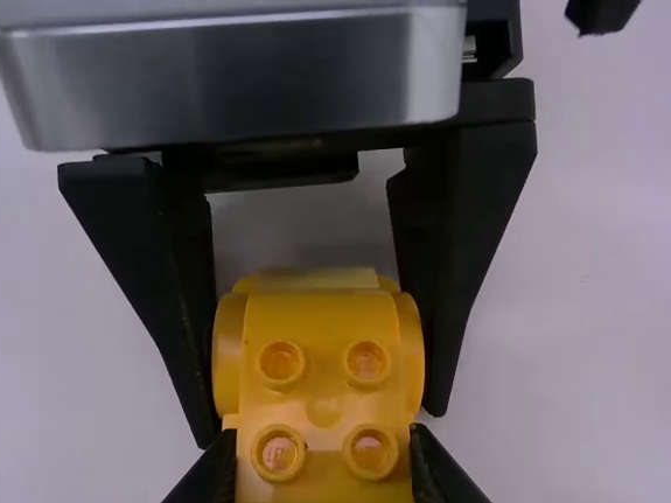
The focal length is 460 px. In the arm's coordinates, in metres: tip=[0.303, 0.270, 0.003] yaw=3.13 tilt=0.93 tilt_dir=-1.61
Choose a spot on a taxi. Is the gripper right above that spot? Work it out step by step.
Taxi: at (323, 403)
Spot straight below the gripper: (323, 453)
Error right in the picture ≈ 0.000 m
Error up in the picture ≈ 0.008 m
Picture right, in the arm's axes = (cos(yaw), sin(yaw)) = (cos(3.13), sin(3.13)) = (-1.000, 0.012)
Picture up, in the arm's axes = (-sin(yaw), cos(yaw)) = (-0.012, -1.000)
Move = error right · picture right + error up · picture up = 0.000 · (-1.000, 0.012) + 0.008 · (-0.012, -1.000) = (0.000, -0.008) m
New position = tip + move = (0.303, 0.270) + (0.000, -0.008) = (0.303, 0.262) m
Length of the move = √(0.000² + (-0.008)²) = 0.008 m
Lined up (within 0.02 m)? 0.008 < 0.02, so yes
